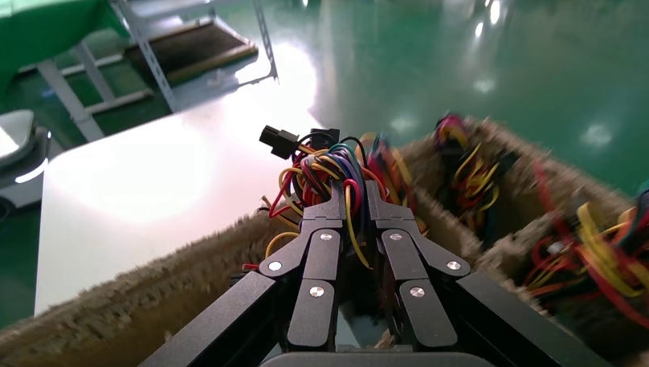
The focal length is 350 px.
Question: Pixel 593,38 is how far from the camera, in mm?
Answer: About 2278 mm from the camera.

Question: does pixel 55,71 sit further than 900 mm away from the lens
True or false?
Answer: True

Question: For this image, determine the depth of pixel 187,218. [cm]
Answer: It's about 63.8 cm away.

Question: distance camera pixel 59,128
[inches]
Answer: That's 83.7 in.

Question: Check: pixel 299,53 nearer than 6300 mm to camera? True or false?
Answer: True

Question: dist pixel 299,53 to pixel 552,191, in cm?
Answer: About 252.6 cm apart.

